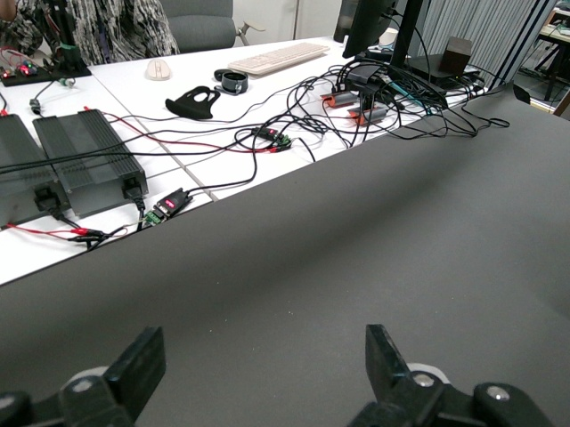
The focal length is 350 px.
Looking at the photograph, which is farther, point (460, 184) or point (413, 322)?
point (460, 184)

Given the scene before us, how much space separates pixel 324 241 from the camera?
1.879 ft

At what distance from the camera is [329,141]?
825mm

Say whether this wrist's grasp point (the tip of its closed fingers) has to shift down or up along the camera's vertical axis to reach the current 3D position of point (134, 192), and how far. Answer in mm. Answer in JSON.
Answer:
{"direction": "up", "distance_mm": 103}

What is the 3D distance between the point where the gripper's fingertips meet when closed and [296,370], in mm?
275

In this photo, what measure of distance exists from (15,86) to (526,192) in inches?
48.19

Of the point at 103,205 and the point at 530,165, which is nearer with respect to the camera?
the point at 103,205

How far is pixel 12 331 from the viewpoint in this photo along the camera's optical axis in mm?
404

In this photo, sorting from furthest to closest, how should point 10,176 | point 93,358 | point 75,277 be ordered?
point 10,176, point 75,277, point 93,358

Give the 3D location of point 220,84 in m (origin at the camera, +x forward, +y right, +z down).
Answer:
(0.989, -0.194, -0.380)

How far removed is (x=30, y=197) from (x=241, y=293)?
1.162ft

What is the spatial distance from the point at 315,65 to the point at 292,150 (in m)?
0.58

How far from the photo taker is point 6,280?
455mm

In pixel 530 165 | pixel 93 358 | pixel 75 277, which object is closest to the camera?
pixel 93 358

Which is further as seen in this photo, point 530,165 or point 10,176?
point 530,165

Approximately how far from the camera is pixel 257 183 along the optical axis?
674mm

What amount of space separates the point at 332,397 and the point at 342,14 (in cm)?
148.2

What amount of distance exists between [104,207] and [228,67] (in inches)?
26.58

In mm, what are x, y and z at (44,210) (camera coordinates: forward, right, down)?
(532, -380, -10)

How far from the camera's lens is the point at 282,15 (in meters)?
2.41

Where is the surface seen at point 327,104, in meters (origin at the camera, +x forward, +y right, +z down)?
(0.970, 0.111, -0.317)

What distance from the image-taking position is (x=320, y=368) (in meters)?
0.42

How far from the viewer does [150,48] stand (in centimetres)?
131.9

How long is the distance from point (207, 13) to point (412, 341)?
199.0cm

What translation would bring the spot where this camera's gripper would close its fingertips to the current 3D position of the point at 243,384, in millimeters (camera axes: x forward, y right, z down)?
(227, -40, 129)

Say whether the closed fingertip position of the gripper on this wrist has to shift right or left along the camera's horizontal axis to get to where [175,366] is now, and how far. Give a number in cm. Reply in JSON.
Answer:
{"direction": "left", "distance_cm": 12.0}

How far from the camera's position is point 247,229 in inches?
22.46
